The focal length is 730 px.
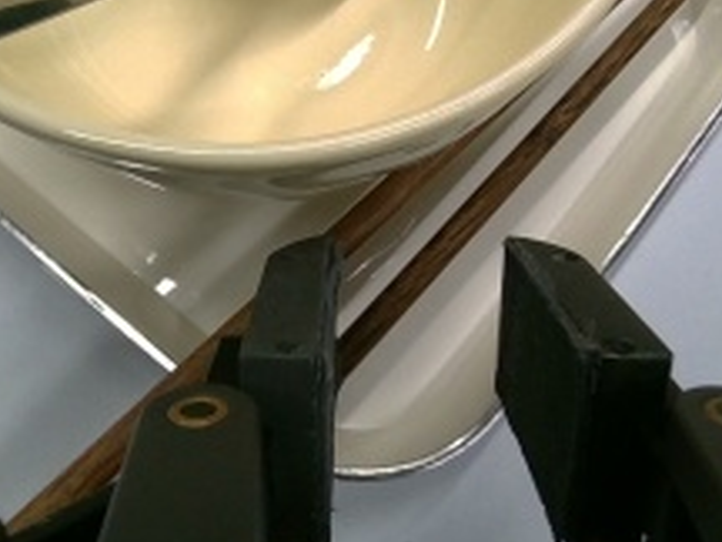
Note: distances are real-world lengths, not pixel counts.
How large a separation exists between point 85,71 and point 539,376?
0.107 metres

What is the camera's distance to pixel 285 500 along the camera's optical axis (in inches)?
3.02

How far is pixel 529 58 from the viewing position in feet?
0.290

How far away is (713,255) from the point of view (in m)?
0.159

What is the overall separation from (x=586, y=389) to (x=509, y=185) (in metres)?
0.084

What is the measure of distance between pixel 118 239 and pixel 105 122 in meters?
0.024

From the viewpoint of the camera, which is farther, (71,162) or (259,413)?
(71,162)

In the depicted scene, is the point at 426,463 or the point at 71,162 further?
the point at 71,162

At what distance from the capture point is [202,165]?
0.274ft

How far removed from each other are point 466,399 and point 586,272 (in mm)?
54

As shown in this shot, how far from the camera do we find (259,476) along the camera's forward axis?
64 millimetres

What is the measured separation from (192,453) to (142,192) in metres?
0.095

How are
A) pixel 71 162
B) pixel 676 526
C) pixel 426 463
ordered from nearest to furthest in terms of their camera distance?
pixel 676 526 < pixel 426 463 < pixel 71 162

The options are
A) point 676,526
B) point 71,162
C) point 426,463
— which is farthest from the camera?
point 71,162

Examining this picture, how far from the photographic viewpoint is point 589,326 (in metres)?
0.080

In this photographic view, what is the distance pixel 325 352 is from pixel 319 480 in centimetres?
1.4

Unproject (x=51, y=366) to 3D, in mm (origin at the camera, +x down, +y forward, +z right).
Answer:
(19, 144, -62)

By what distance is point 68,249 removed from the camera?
142 mm

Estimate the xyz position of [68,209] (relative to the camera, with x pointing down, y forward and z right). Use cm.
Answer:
(-1.3, 14.8, -6.0)

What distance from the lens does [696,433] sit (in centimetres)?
7.0

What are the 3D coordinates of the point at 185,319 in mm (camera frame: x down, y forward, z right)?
(10, 145, -35)

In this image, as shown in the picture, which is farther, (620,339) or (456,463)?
(456,463)

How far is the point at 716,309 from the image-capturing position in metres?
0.157
